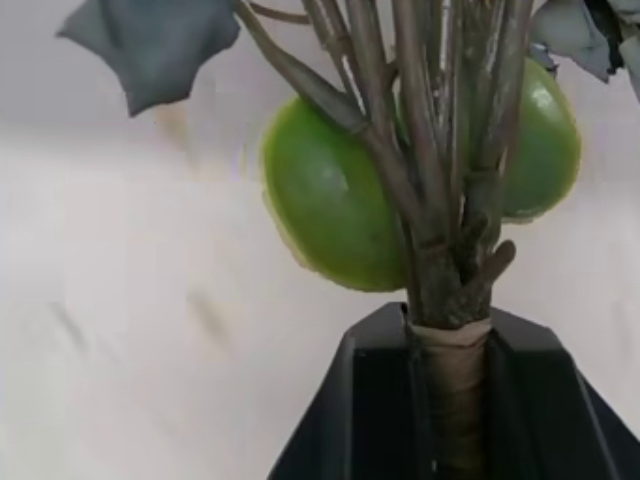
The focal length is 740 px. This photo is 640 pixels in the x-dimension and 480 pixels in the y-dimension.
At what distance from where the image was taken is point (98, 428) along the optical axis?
0.682ft

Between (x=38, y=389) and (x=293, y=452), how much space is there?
0.17 m

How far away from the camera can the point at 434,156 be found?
8.0cm

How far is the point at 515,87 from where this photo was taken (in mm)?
80

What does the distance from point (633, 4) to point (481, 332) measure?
0.174ft

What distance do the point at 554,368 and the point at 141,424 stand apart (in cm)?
15.8

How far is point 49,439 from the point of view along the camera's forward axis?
205 millimetres

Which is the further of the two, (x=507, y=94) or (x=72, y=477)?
(x=72, y=477)

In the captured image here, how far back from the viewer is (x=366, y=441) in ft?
0.22

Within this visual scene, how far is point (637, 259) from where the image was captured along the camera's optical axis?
24.9cm

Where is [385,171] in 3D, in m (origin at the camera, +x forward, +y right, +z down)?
(0.083, 0.008, -0.008)

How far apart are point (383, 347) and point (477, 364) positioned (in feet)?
0.04

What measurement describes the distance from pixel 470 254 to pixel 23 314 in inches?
7.06

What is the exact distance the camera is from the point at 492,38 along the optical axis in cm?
8.1

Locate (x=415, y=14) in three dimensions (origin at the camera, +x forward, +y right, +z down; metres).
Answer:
(0.080, 0.010, -0.024)

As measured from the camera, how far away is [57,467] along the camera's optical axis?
20.1cm

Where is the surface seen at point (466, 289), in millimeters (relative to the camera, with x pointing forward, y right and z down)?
(85, 17, 6)

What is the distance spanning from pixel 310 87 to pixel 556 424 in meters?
0.05

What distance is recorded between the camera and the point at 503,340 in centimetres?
8.1
